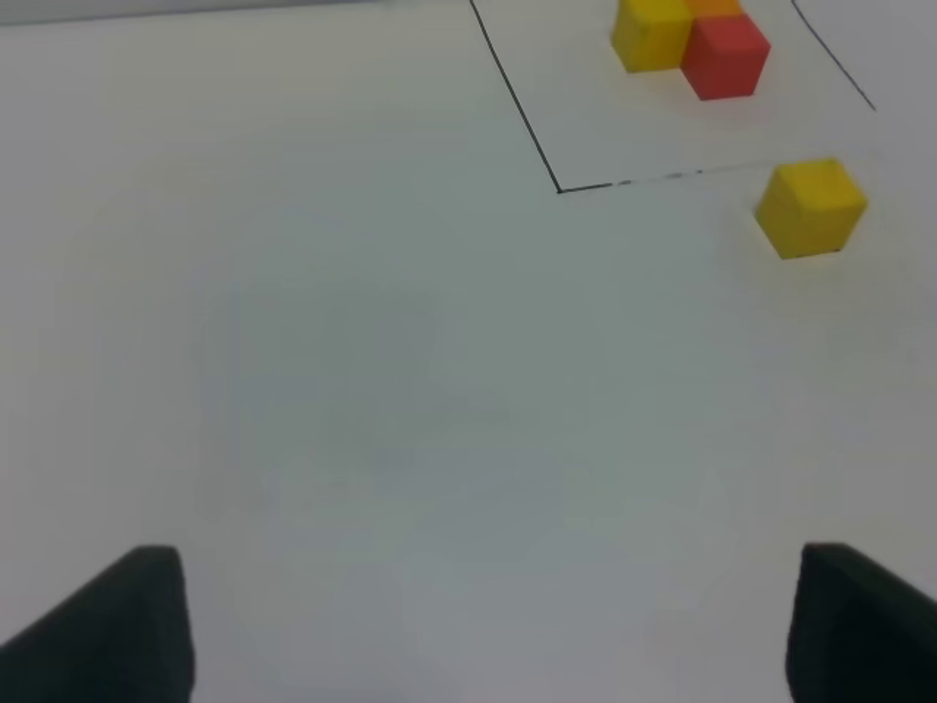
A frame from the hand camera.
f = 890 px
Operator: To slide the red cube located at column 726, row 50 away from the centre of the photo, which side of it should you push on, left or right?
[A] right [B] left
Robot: [B]
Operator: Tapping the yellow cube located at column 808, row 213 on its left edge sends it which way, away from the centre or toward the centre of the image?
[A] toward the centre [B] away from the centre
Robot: [B]
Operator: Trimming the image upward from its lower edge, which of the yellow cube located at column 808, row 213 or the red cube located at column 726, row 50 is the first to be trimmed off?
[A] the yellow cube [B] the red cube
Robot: [A]
